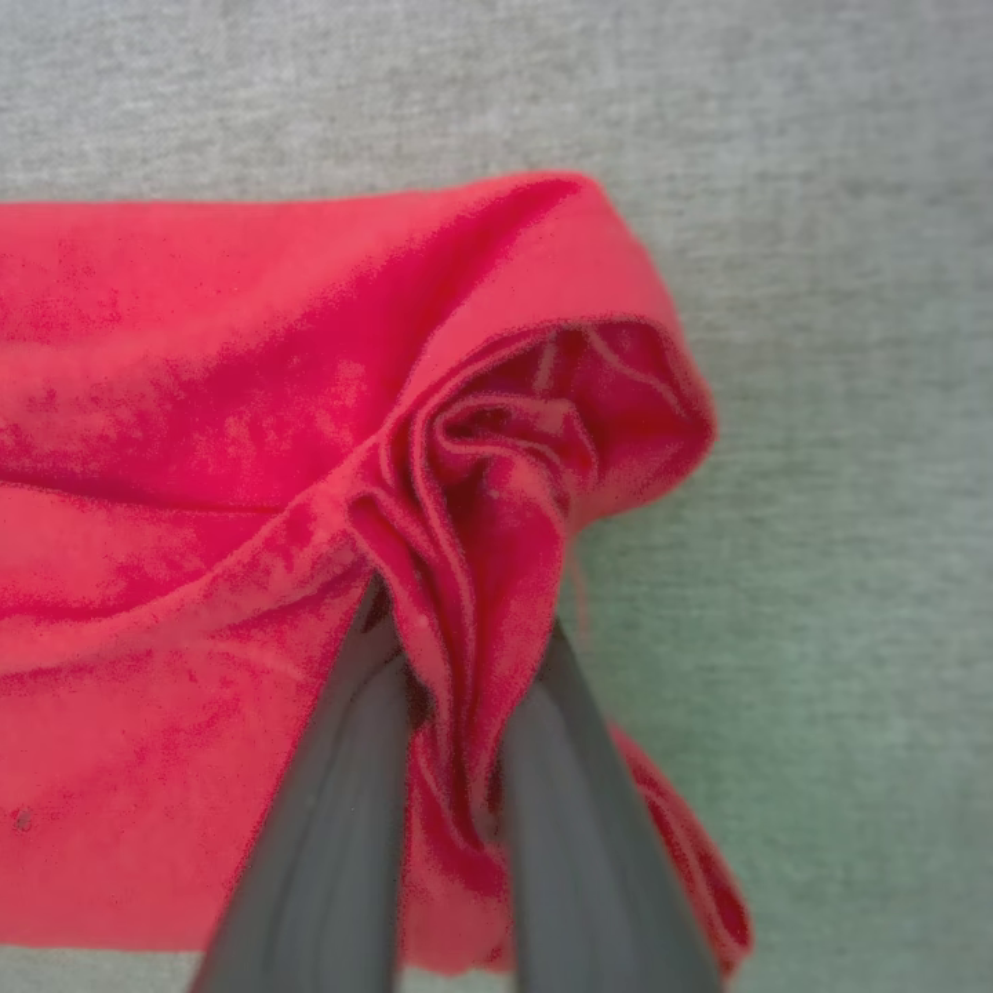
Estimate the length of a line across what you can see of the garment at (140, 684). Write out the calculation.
Real size ≈ 12.6 cm
Opposite edges: (140, 204), (140, 948)
Apparent size = 948 - 204 = 744 px
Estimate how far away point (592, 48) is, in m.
0.10
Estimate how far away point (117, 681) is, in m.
0.11
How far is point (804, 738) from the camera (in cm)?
9.6
